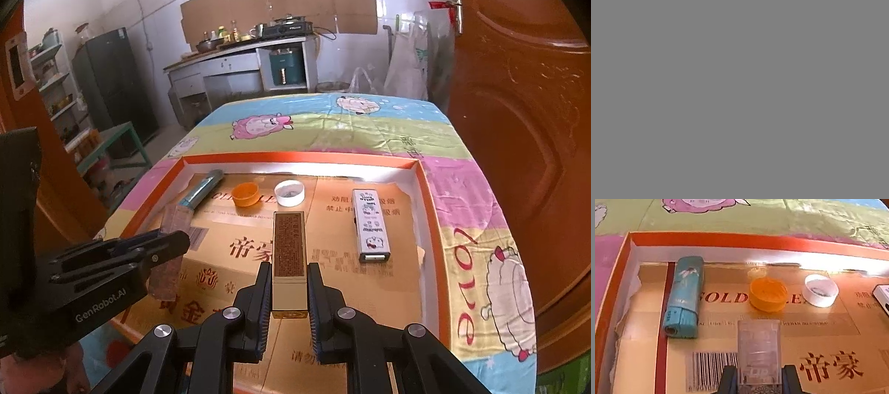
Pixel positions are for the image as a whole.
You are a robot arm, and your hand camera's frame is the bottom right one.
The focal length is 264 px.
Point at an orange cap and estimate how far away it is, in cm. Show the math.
Position in the image: (769, 294)
Endpoints: (749, 295), (788, 294)
Apparent size = √((788 - 749)² + (295 - 294)²) = 39 px
Real size ≈ 3.1 cm
Depth = focal length · real size / apparent size = 264 · 3.1 / 39 = 21.0 cm
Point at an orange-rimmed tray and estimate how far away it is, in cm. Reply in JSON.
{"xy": [609, 306], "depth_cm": 15.0}
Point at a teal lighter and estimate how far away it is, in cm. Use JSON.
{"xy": [684, 302], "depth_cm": 17.1}
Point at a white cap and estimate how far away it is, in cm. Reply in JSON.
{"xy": [820, 289], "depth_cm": 21.7}
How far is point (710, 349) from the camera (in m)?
0.164
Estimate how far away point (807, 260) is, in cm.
24.4
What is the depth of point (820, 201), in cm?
38.7
